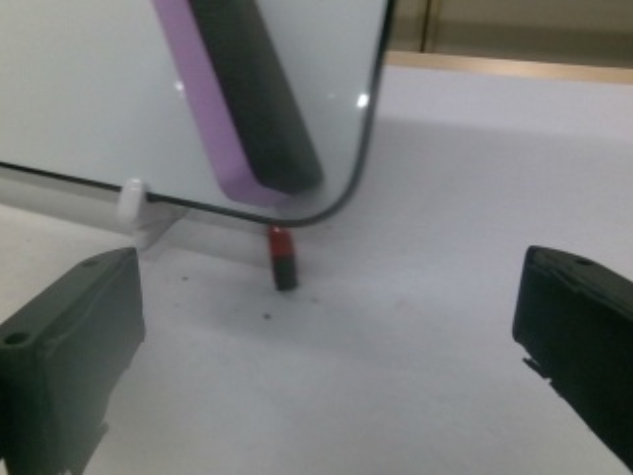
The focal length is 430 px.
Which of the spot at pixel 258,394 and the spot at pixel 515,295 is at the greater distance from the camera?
The spot at pixel 515,295.
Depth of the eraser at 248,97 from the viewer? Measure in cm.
About 15.5 cm.
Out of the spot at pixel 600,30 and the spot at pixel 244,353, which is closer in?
The spot at pixel 244,353.
